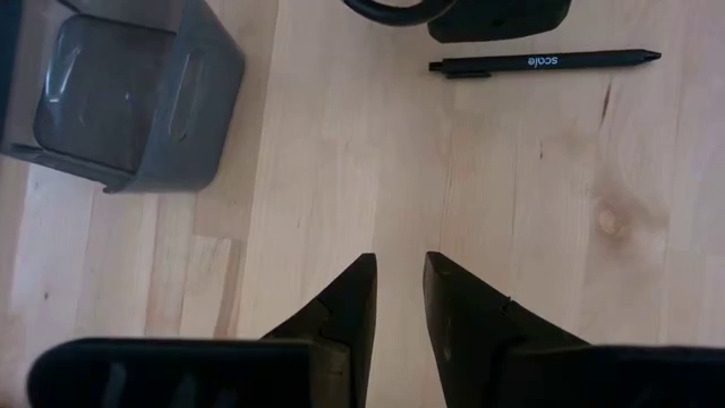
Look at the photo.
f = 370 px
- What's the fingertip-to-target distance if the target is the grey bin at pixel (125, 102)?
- 11.7 inches
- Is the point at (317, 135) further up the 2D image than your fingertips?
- yes
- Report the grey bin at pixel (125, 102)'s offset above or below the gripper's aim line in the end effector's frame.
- 1.4 inches up
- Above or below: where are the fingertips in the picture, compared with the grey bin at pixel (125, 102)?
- below
